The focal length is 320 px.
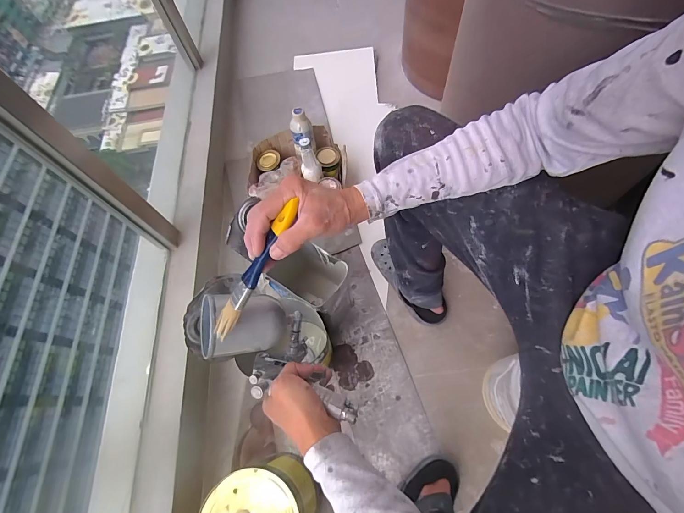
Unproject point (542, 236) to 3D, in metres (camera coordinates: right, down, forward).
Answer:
(0.259, -0.025, 0.414)

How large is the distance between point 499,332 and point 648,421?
570 millimetres

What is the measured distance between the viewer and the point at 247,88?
111.3cm

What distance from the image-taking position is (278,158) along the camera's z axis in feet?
3.021

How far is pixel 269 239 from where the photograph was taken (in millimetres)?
344

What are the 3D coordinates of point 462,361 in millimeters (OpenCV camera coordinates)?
(283, 247, 758)

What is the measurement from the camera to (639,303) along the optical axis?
267 millimetres

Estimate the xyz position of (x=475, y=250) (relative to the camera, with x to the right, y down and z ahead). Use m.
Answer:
(0.190, -0.008, 0.457)

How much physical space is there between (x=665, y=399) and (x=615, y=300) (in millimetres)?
114

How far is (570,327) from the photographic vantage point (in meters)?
0.370

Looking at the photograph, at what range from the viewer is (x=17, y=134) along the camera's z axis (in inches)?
17.73

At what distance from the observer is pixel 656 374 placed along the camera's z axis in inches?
10.21

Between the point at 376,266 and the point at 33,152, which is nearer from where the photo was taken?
the point at 33,152

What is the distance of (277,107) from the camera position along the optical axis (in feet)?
3.711

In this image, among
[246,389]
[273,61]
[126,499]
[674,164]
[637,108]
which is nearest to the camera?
[674,164]

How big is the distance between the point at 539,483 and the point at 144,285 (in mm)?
789

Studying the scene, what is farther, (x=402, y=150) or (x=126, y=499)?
(x=126, y=499)

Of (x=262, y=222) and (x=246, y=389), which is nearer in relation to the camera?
(x=262, y=222)

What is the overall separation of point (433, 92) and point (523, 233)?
85.4 centimetres

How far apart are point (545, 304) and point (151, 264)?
2.588 feet

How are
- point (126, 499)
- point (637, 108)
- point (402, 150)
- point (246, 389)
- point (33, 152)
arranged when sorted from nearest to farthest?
point (637, 108) → point (402, 150) → point (33, 152) → point (126, 499) → point (246, 389)

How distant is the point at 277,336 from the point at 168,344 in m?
0.448

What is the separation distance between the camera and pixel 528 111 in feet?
1.148
